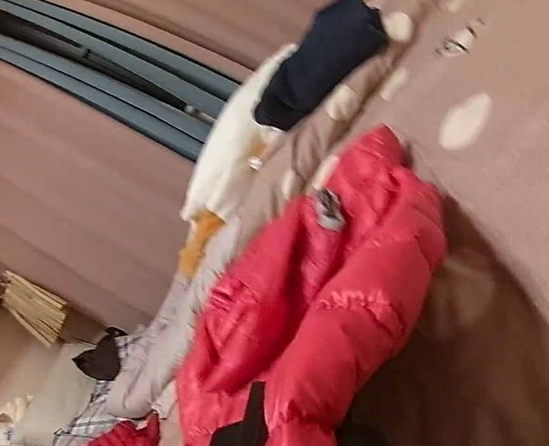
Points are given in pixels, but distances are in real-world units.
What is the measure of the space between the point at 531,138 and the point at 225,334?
1.092 ft

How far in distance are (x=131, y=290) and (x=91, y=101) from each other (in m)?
0.92

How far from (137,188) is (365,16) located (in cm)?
128.0

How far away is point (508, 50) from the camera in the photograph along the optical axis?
11.84 inches

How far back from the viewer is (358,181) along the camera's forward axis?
356mm

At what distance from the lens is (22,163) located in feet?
5.23

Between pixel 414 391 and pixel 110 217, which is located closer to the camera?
pixel 414 391

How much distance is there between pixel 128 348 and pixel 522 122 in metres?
1.64

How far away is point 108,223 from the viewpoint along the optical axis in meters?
1.71

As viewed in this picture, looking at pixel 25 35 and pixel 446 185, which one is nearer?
pixel 446 185

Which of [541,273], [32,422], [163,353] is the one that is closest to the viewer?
[541,273]

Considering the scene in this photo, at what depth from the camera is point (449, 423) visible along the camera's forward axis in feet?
0.52

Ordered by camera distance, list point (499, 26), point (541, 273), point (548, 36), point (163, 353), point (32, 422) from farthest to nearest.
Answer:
point (32, 422) > point (163, 353) > point (499, 26) > point (548, 36) > point (541, 273)

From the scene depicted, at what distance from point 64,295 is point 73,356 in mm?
340

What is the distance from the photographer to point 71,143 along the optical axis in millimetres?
1568

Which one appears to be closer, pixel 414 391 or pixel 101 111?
pixel 414 391

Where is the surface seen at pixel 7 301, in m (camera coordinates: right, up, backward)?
(-1.437, -0.338, -1.708)

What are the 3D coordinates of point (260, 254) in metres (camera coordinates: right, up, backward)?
(-0.014, -0.031, -0.397)

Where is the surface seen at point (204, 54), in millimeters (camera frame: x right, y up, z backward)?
(-274, 662, -1403)

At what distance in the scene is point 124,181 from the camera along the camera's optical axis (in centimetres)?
163.9

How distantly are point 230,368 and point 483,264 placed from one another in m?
0.25

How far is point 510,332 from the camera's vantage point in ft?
0.52

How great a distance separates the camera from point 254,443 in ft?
0.27
